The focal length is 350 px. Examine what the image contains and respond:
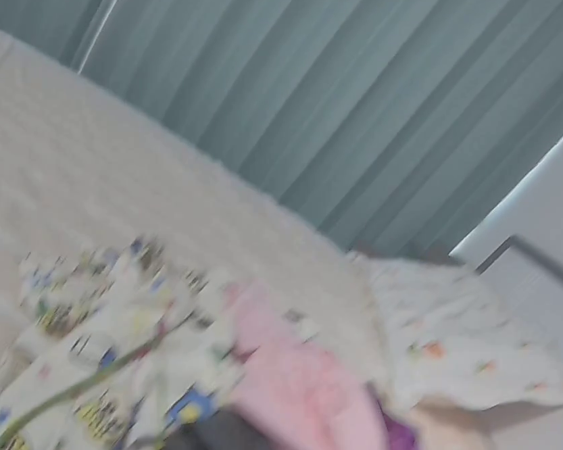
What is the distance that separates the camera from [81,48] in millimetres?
1395

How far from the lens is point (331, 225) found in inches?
61.82

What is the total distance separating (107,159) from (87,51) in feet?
3.634

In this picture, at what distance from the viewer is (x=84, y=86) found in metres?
1.020

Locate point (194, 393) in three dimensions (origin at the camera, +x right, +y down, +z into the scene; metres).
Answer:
(-0.062, 0.117, 0.223)

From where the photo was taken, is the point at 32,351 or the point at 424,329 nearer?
the point at 32,351

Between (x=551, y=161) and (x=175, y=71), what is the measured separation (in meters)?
1.545

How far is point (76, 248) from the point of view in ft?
1.253

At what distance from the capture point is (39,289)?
27.7 cm

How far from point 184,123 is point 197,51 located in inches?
11.65

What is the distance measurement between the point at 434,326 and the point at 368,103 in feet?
3.162

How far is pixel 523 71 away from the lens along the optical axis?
1.296 m

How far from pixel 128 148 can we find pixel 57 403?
2.282 ft

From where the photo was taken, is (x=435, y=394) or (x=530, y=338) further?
(x=530, y=338)

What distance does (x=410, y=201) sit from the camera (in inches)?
59.44

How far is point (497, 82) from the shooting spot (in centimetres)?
132.6

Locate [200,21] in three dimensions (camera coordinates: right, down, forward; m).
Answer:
(-0.305, -0.826, 1.361)

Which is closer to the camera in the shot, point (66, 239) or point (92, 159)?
point (66, 239)

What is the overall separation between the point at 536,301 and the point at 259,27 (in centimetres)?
133.2

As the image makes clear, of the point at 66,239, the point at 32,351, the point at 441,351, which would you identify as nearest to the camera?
the point at 32,351

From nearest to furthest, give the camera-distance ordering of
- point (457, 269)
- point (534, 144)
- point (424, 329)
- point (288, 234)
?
point (424, 329) → point (288, 234) → point (457, 269) → point (534, 144)

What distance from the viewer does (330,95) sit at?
140.5 cm

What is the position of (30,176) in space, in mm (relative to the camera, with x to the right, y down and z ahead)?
(-350, -89, 445)
